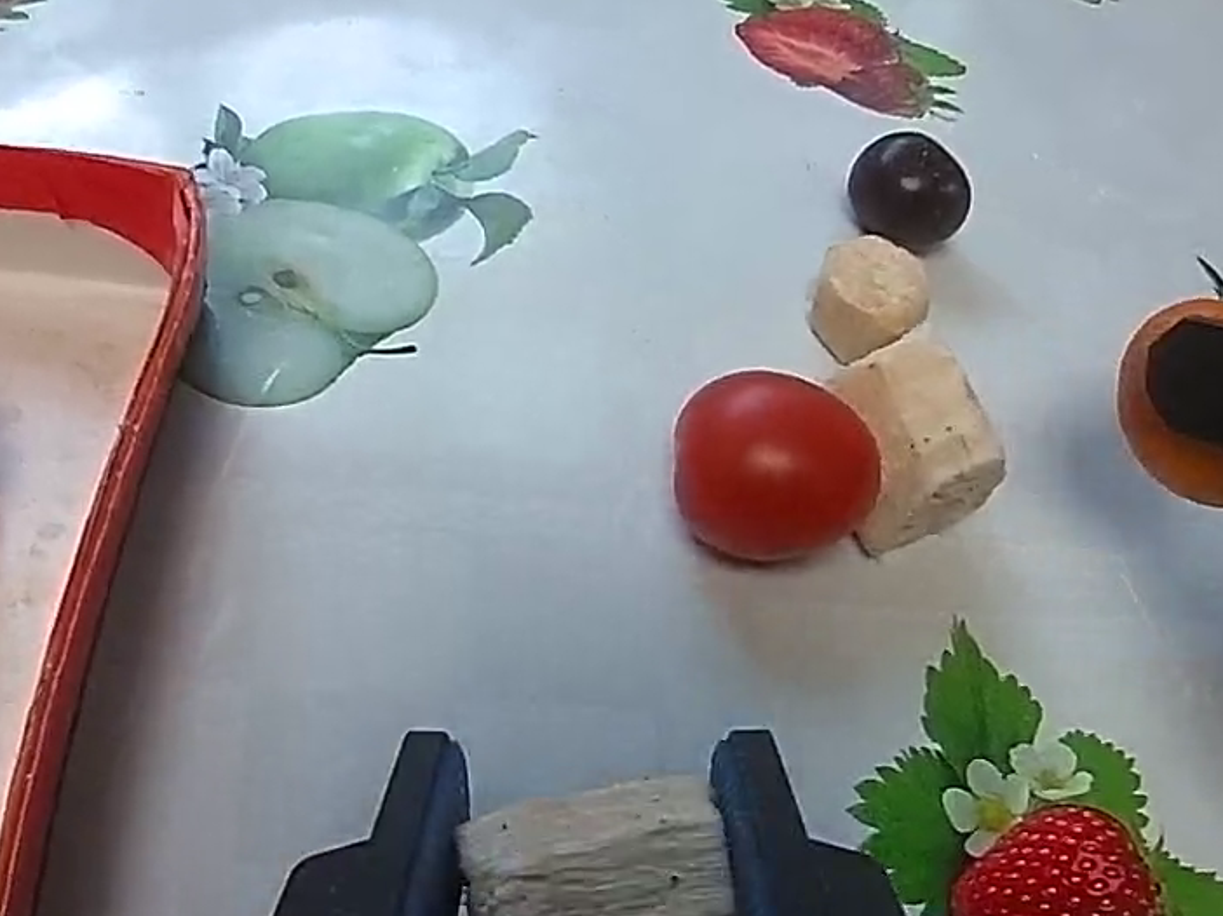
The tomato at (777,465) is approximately 0.035 meters in width.
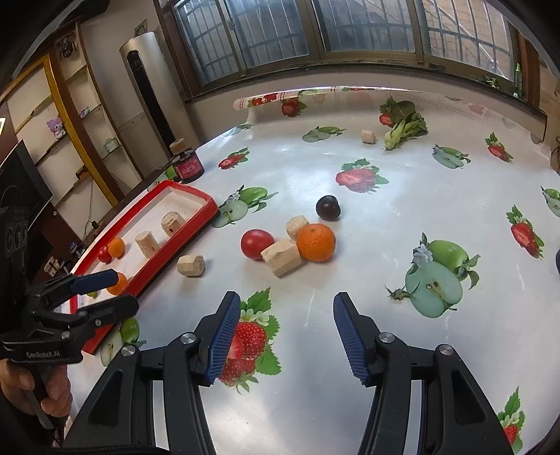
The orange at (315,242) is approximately 0.035 meters in width.
